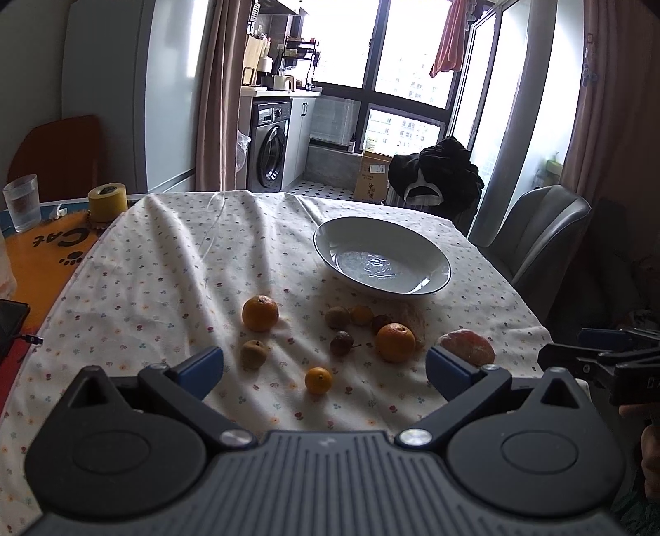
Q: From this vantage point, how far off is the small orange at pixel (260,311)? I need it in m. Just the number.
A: 0.296
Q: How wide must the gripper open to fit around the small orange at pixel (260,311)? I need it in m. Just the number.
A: 0.037
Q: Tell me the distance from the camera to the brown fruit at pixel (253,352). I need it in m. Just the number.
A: 0.260
